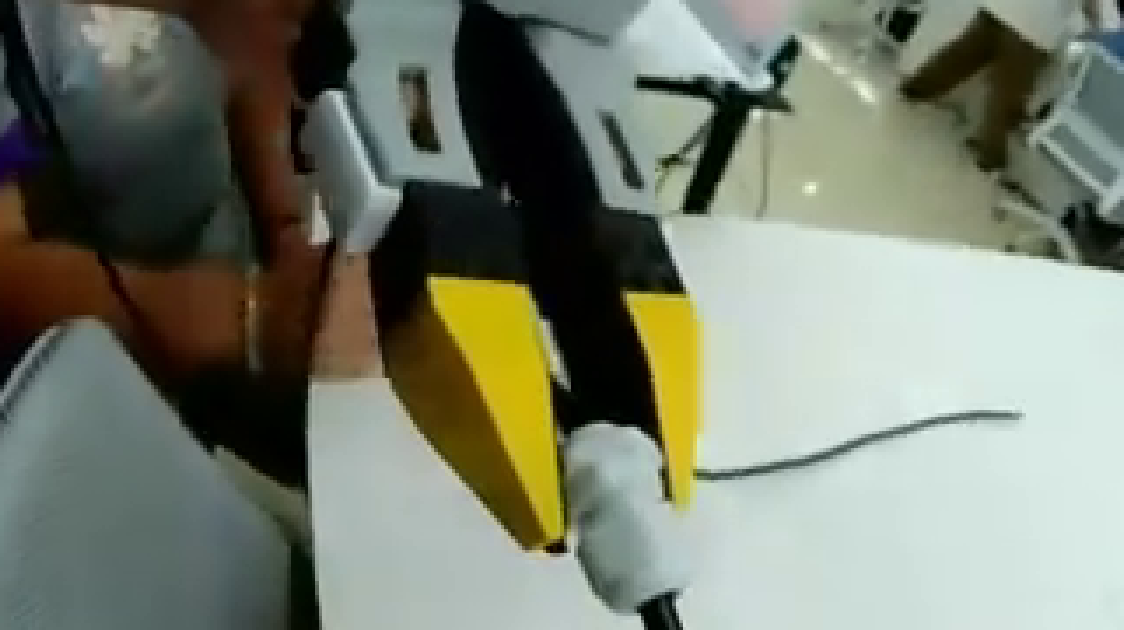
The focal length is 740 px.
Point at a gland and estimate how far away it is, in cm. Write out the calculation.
Location: (618, 519)
Opposite edges: (572, 529), (666, 502)
Apparent size = √((666 - 572)² + (529 - 502)²) = 98 px
Physical size ≈ 1.7 cm
Distance from the camera = focal length × physical size / apparent size = 740 × 1.7 / 98 = 12.8 cm
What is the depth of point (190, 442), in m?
0.298
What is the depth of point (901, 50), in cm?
385.0
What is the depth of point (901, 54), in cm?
381.0
